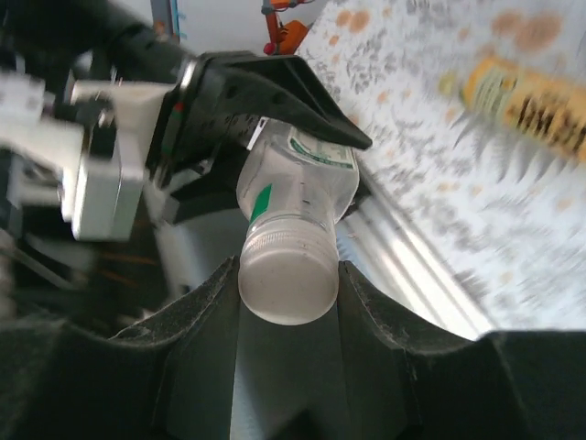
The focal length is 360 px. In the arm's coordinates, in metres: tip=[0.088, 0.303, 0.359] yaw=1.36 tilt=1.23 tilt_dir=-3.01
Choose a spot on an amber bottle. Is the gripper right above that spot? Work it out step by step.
Amber bottle: pixel (536, 96)
Spot straight below the gripper: (508, 288)
Gap right in the picture ≈ 0.061 m
Gap up in the picture ≈ 0.181 m
Picture right, in the arm's axes = (cos(yaw), sin(yaw)) = (cos(1.36), sin(1.36)) = (0.209, 0.978)
Picture up, in the arm's axes = (-sin(yaw), cos(yaw)) = (-0.978, 0.209)
Move = gap right × picture right + gap up × picture up = 0.061 × (0.209, 0.978) + 0.181 × (-0.978, 0.209) = (-0.164, 0.097) m
New position = tip + move = (0.088, 0.303) + (-0.164, 0.097) = (-0.076, 0.400) m
Distance to move = √((-0.164)² + 0.097²) = 0.191 m
Lined up (within 0.02 m)? 0.191 ≥ 0.02, so no
